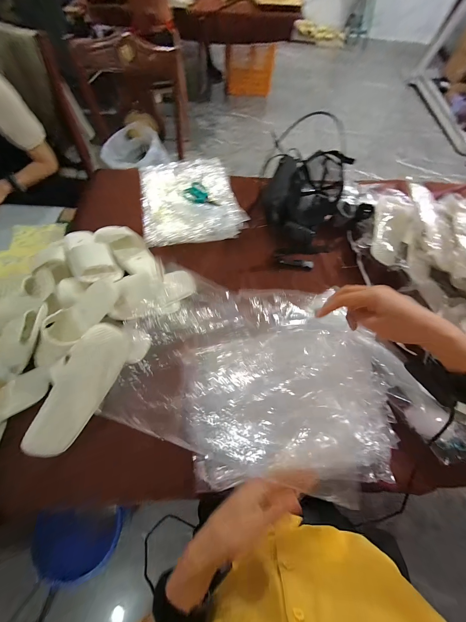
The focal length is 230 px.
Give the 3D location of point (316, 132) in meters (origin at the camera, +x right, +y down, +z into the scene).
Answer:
(0.492, -1.048, 1.377)

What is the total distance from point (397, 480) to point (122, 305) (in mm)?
770

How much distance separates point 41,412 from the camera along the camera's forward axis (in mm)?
456

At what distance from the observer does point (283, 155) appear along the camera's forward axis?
0.816 m

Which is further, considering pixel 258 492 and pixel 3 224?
pixel 3 224

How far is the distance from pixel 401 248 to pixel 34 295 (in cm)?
102.3

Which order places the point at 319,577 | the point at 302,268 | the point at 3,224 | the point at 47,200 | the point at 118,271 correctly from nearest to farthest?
the point at 319,577 < the point at 118,271 < the point at 302,268 < the point at 3,224 < the point at 47,200

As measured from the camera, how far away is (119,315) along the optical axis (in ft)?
1.861

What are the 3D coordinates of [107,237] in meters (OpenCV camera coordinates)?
(-0.373, -0.218, 0.693)

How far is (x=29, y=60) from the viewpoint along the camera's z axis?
934 mm

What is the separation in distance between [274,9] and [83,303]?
271.7cm

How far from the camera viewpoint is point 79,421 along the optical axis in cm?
50.2

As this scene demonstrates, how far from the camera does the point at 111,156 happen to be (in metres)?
1.121

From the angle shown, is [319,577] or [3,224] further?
[3,224]

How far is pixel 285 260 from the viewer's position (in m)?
0.720

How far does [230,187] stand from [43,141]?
738 mm

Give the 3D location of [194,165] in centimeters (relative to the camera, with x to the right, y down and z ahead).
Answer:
(-14.8, -55.3, 89.5)

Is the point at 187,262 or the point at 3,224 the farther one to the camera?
the point at 3,224

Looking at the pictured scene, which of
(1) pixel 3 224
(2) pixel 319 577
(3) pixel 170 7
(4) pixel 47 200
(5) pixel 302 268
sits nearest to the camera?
(2) pixel 319 577

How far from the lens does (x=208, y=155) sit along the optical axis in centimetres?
216.4

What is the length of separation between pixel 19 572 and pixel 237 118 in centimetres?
324.4

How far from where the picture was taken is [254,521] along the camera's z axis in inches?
10.49

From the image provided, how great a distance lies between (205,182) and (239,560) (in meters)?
0.965
